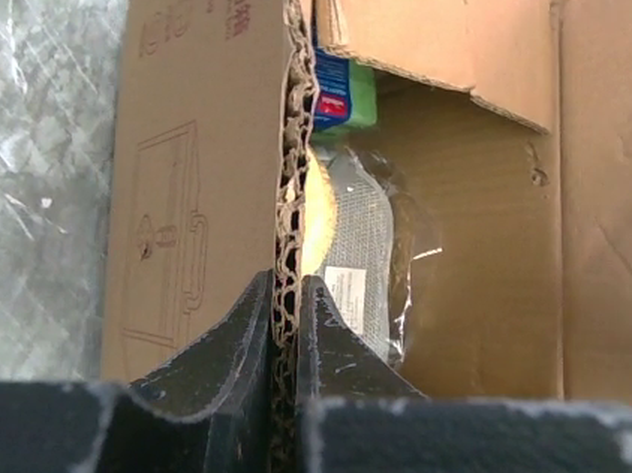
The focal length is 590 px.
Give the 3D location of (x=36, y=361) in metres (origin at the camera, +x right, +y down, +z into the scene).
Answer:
(-0.156, 0.070, 0.328)

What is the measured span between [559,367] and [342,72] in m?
0.219

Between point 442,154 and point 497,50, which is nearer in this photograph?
point 497,50

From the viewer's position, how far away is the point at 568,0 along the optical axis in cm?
33.2

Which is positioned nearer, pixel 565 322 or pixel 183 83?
pixel 183 83

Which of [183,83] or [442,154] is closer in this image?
[183,83]

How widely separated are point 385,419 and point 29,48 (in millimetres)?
378

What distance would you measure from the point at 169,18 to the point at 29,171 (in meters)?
0.147

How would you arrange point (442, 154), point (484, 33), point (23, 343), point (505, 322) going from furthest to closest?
1. point (442, 154)
2. point (505, 322)
3. point (23, 343)
4. point (484, 33)

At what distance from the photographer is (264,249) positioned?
0.518 ft

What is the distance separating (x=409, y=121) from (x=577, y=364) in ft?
0.618

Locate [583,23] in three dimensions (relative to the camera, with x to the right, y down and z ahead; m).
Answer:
(0.152, -0.121, 0.327)

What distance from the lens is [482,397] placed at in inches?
14.11

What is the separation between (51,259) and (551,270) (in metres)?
0.289

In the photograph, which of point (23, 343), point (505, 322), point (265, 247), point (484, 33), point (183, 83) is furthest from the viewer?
point (505, 322)

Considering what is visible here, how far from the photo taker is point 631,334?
11.94 inches

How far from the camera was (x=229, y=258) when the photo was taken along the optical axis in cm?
18.1

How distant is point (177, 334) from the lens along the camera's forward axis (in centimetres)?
21.4

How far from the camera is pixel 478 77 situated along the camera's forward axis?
0.293 m

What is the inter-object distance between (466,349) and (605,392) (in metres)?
0.088

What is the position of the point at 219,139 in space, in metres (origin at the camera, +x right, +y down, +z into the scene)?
(-0.032, -0.033, 0.196)

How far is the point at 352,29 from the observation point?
235 millimetres

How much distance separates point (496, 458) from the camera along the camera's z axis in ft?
0.105
